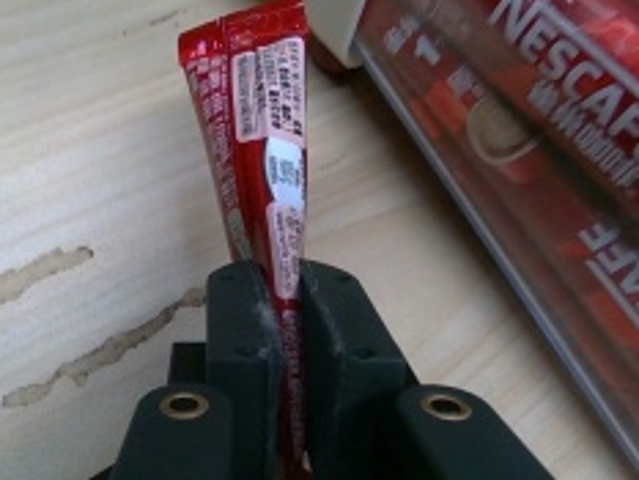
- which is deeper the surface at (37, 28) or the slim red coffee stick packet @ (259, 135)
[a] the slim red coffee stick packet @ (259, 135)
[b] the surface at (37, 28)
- [b] the surface at (37, 28)
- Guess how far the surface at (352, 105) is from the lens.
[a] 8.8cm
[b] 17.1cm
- [b] 17.1cm
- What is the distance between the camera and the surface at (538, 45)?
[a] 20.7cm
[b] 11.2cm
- [b] 11.2cm
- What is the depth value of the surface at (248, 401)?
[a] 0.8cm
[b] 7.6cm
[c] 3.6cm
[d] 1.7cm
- [b] 7.6cm
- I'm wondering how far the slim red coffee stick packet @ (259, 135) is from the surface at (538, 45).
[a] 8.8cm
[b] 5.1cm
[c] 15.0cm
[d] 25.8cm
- [b] 5.1cm
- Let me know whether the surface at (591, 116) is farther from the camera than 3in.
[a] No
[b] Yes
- [b] Yes
